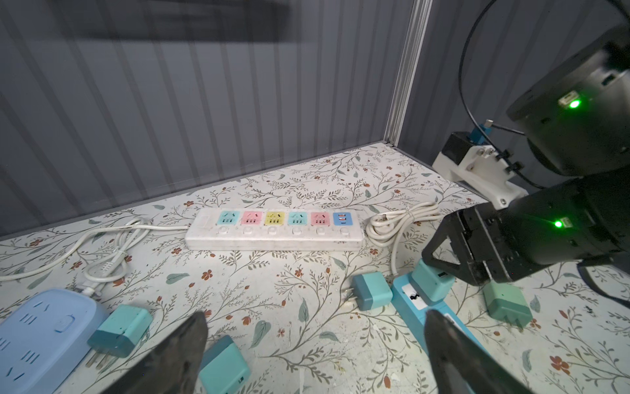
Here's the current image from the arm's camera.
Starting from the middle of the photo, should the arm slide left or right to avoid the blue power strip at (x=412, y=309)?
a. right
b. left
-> b. left
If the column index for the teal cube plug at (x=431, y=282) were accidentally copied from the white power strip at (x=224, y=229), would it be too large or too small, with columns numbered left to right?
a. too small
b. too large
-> a. too small
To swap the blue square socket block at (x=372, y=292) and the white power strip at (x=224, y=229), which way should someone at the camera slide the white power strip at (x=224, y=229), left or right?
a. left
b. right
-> b. right
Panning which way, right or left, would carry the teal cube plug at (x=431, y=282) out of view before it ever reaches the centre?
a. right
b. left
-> b. left
